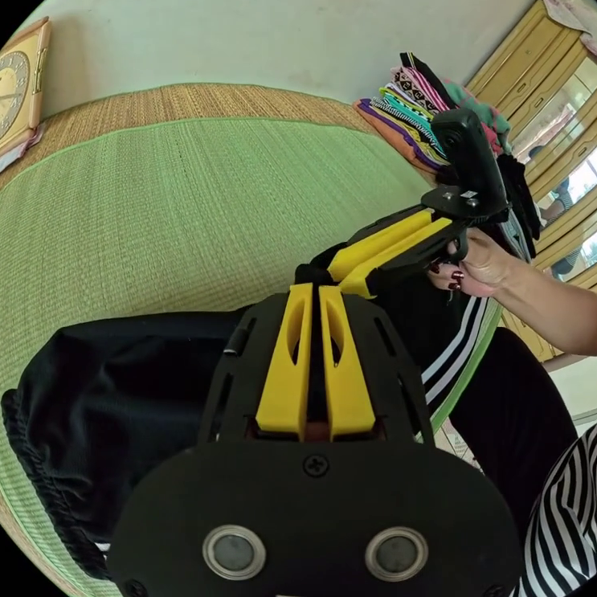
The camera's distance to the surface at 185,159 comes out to 15.7 in.
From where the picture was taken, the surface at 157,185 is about 13.9 in away.
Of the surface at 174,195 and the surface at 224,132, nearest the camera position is the surface at 174,195.
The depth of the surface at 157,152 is 15.1 in.
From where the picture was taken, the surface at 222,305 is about 12.5 in away.
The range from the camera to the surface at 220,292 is 12.8 in.
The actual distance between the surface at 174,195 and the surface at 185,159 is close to 4.7 in.
